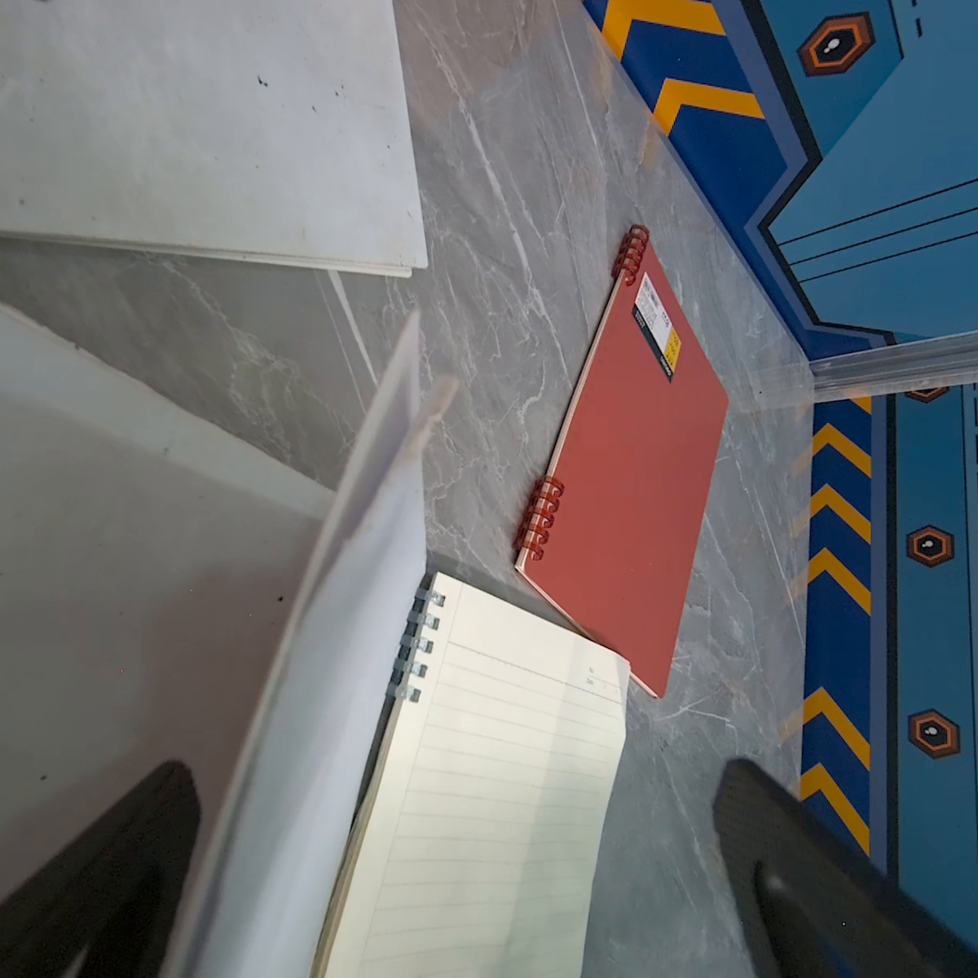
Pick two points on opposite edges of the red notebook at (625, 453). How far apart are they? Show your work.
True size ≈ 26.1 cm
Edges: (587, 635), (664, 273)
Size in pixels = √((664 - 587)² + (635 - 273)²) = 370 px
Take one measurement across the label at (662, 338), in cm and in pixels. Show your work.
True size ≈ 6.5 cm
Edges: (638, 290), (676, 365)
Size in pixels = √((676 - 638)² + (365 - 290)²) = 84 px
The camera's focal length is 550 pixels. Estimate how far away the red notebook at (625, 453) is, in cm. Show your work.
Distance = focal length × true size / size in pixels = 550 × 26.1 / 370 = 38.8 cm
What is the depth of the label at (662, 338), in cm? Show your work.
Distance = focal length × true size / size in pixels = 550 × 6.5 / 84 = 42.6 cm
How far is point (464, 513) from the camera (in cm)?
26.9
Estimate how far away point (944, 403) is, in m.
0.671
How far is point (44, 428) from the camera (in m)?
0.155
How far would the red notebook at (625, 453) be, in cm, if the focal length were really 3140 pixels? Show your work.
Distance = focal length × true size / size in pixels = 3140 × 26.1 / 370 = 221.5 cm
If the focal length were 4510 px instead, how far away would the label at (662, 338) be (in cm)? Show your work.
Distance = focal length × true size / size in pixels = 4510 × 6.5 / 84 = 349.0 cm
